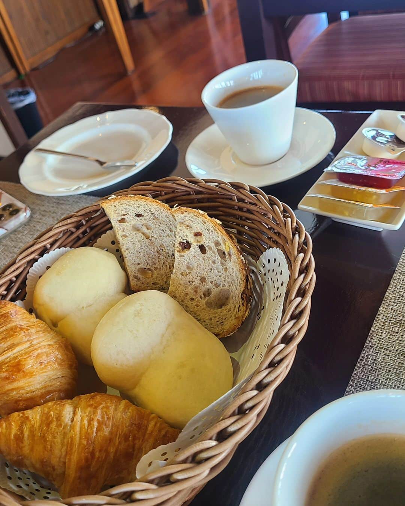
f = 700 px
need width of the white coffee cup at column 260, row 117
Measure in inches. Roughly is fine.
About 3 inches.
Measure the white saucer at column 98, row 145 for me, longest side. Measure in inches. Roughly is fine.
About 6 inches.
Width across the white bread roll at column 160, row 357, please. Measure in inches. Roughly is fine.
About 2 inches.
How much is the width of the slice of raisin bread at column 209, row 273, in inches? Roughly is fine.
About 2 inches.
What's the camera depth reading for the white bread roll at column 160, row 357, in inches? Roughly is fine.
About 16 inches.
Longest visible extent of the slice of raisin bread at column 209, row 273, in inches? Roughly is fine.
About 3 inches.
